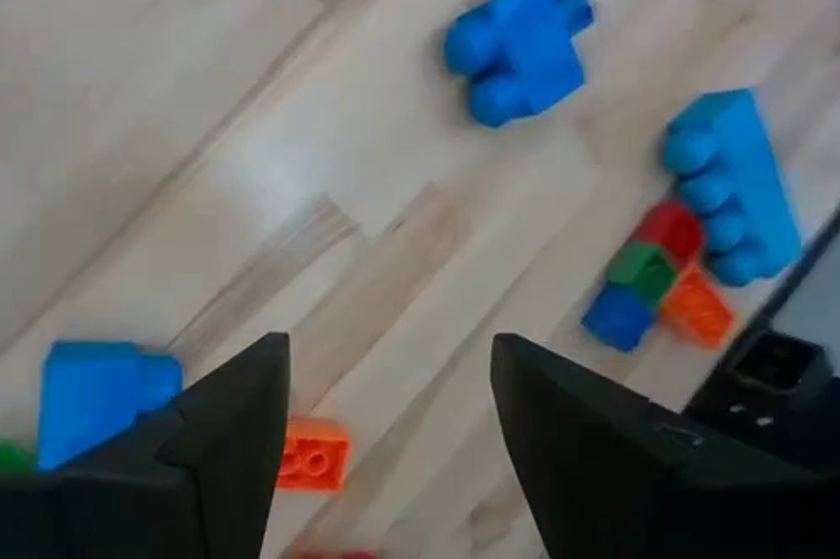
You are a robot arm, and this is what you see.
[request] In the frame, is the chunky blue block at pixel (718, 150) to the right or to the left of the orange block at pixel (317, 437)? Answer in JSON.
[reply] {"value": "right"}
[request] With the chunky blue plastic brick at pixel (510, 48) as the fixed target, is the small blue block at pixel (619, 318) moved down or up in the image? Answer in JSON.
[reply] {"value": "up"}
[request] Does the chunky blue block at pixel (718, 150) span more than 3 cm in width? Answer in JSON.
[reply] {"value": true}
